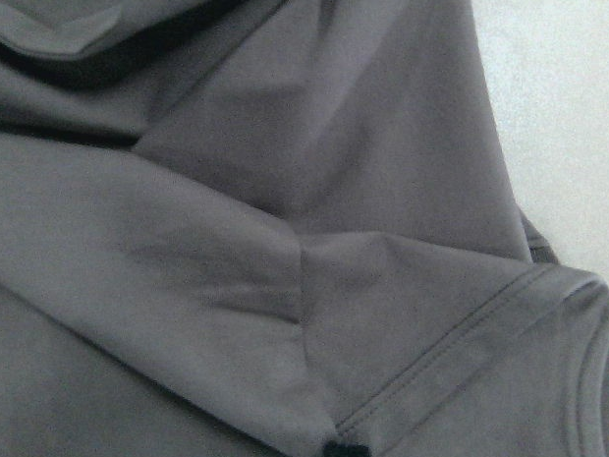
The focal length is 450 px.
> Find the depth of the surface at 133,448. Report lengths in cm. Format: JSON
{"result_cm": 15.2}
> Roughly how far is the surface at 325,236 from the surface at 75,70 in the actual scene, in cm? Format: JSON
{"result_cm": 10.3}
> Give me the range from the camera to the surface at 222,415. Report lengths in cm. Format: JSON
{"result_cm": 15.2}
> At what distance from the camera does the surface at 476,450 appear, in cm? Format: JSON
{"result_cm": 16.3}
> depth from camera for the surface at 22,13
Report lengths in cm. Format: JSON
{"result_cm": 17.1}
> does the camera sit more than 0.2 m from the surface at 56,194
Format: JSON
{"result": false}
